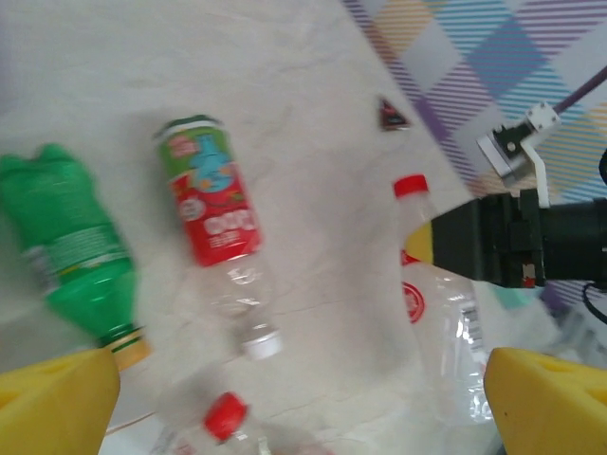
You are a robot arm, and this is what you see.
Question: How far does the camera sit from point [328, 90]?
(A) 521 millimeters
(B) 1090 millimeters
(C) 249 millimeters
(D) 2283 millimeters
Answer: A

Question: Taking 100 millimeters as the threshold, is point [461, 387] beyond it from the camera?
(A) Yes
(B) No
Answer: A

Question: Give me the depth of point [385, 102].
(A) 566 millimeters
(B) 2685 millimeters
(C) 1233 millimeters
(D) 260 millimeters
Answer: A

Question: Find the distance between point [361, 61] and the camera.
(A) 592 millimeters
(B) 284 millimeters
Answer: A

